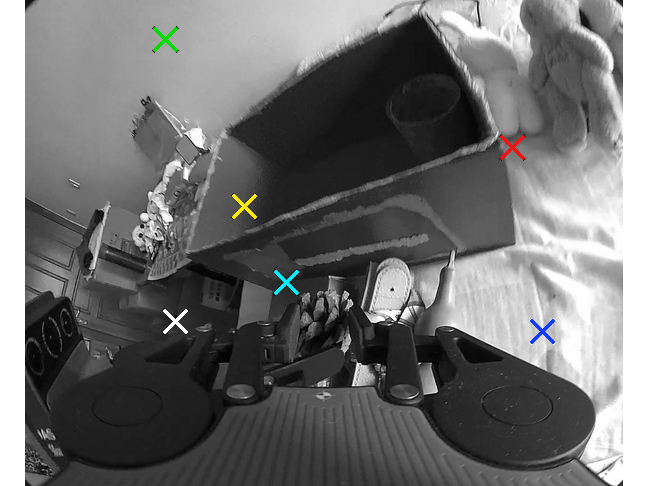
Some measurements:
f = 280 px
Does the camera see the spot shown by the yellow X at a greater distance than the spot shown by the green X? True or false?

false

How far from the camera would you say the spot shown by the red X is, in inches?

around 7.8 inches

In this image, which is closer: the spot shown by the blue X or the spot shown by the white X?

the spot shown by the blue X

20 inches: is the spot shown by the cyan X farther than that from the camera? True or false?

false

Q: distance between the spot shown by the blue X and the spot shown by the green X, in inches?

around 33.7 inches

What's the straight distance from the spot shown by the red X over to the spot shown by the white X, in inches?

around 52.7 inches

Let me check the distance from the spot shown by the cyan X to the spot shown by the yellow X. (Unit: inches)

around 4.0 inches

